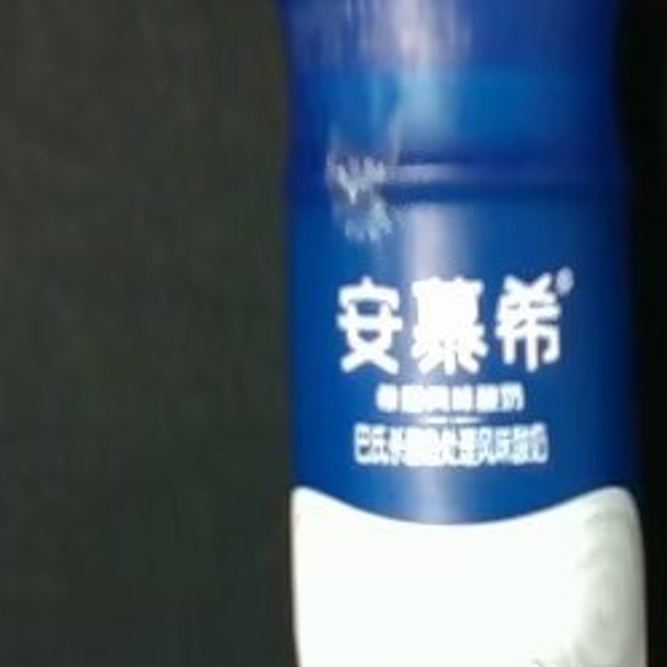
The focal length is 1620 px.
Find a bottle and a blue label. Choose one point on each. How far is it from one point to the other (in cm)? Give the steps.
Bottle: at (464, 521), depth ~ 21.0 cm
Blue label: at (459, 328), depth ~ 20.7 cm
Gap in the image plane ~ 2.5 cm
Depth gap = 21.0 - 20.7 = 0.3 cm
Total distance = sqrt(gap in the image plane**2 + depth gap**2) = sqrt(2.5**2 + 0.3**2) = 2.5 cm
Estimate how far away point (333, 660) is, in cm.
22.0
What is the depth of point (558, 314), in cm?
20.9
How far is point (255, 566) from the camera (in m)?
0.25
